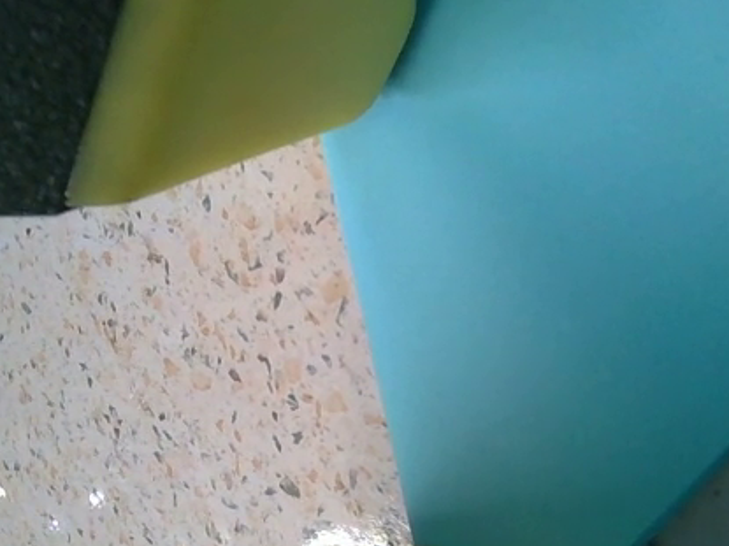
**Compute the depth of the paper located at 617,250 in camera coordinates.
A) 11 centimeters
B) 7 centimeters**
B) 7 centimeters

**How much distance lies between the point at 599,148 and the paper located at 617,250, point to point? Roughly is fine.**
1 centimeter.

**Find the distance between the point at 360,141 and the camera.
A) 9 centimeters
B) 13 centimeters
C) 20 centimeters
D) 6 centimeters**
A) 9 centimeters

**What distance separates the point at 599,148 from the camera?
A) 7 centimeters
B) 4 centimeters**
A) 7 centimeters

